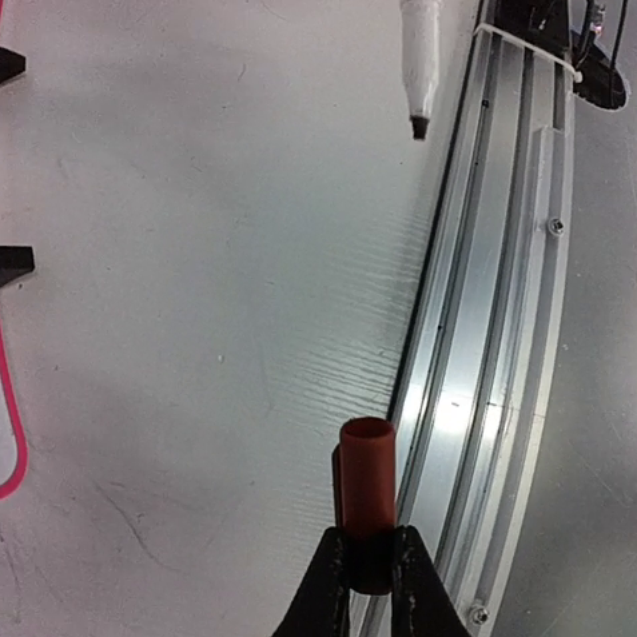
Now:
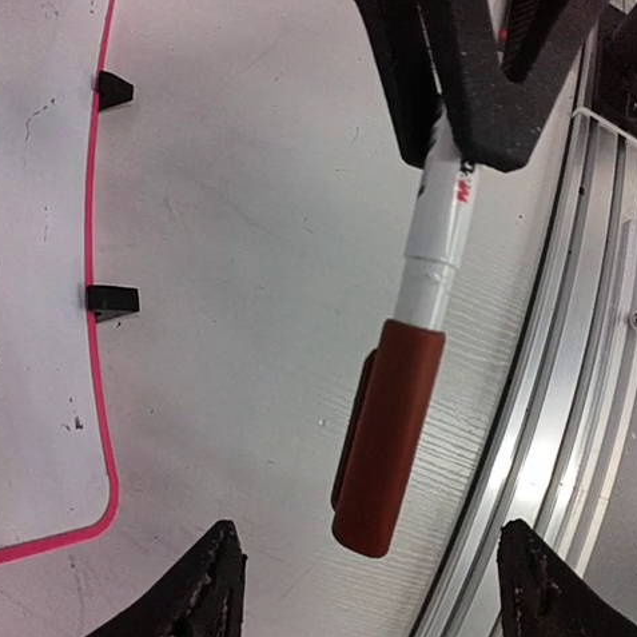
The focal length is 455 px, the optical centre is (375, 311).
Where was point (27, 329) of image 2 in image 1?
out of view
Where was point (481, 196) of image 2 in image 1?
[377, 117]
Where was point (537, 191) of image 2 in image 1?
[437, 105]
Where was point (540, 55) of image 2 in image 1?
moved
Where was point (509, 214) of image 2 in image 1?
[406, 131]
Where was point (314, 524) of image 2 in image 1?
[225, 465]
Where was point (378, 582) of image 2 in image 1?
[304, 522]
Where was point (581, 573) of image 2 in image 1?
[525, 499]
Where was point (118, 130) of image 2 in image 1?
[13, 102]
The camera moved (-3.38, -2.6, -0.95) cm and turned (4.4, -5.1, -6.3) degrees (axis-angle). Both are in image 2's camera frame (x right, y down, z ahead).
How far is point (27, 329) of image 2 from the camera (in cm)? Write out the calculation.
In image 1: out of view, so can't triangulate
Estimated depth ~ 16.2 cm
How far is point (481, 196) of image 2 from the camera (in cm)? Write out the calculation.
In image 1: (377, 117)
Lens distortion: too large to triangulate
Estimated depth ~ 29.7 cm
